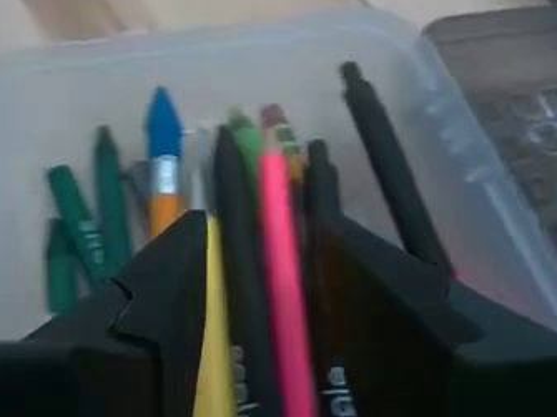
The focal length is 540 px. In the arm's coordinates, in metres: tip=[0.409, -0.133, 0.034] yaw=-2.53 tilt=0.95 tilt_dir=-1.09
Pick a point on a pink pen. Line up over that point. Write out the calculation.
Pink pen: at (273, 251)
Where the gripper would land: (241, 268)
Offset right in the picture ≈ 0.007 m
Offset up in the picture ≈ 0.005 m
Picture right, in the arm's axes = (cos(yaw), sin(yaw)) = (cos(-2.53), sin(-2.53)) = (-0.819, -0.574)
Picture up, in the arm's axes = (-sin(yaw), cos(yaw)) = (0.574, -0.819)
Move = offset right × picture right + offset up × picture up = 0.007 × (-0.819, -0.574) + 0.005 × (0.574, -0.819) = (-0.003, -0.008) m
Goal = tip + move = (0.409, -0.133) + (-0.003, -0.008) = (0.406, -0.141) m
Distance to move = √((-0.003)² + (-0.008)²) = 0.009 m
Already lined up (within 0.02 m)? 0.009 < 0.02, so yes
